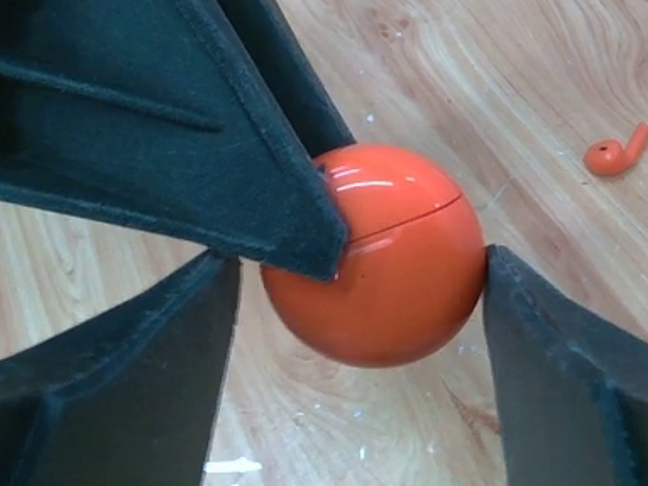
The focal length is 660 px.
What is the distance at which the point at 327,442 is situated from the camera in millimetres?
255

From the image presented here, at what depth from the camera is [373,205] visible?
13.2cm

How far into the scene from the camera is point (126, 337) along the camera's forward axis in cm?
9.7

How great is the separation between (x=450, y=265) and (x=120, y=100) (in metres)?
0.071

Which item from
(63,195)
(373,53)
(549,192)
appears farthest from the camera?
(373,53)

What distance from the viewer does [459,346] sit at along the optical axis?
0.255 metres

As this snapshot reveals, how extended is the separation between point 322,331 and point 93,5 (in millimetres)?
77

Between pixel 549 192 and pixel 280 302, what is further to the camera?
pixel 549 192

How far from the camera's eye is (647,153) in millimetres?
262

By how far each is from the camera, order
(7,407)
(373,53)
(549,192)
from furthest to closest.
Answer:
1. (373,53)
2. (549,192)
3. (7,407)

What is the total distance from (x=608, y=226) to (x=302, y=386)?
138 mm

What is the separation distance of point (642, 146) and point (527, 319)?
0.191m

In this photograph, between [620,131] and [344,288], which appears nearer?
[344,288]

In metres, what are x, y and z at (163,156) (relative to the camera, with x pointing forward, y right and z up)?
(0.129, -0.031, 0.017)

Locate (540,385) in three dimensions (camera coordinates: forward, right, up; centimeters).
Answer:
(9.8, 3.3, -2.1)

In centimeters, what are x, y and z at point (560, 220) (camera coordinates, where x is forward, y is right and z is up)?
(26.2, 9.7, 0.9)

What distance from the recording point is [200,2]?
0.381 feet

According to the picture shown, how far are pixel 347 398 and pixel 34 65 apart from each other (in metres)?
0.176

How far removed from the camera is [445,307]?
136 mm

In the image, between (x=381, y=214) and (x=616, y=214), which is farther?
(x=616, y=214)

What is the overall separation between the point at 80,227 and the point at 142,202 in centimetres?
21.3

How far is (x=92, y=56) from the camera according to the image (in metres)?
0.125

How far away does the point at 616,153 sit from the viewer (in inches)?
10.01
